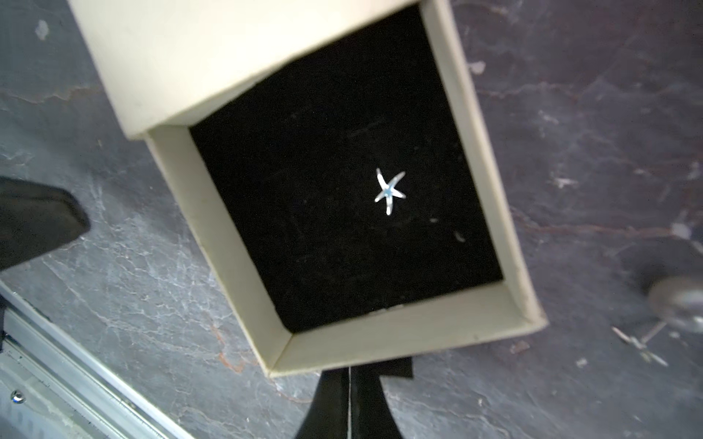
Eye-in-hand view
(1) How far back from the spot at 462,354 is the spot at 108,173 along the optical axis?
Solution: Approximately 20 millimeters.
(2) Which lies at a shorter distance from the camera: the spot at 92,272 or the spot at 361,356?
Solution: The spot at 361,356.
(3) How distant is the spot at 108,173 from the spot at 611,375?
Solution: Approximately 213 millimeters.
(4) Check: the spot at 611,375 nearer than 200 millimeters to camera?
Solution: Yes.
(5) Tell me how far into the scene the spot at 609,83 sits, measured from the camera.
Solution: Approximately 66 millimeters.
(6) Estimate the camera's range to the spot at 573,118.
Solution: Approximately 69 millimeters.
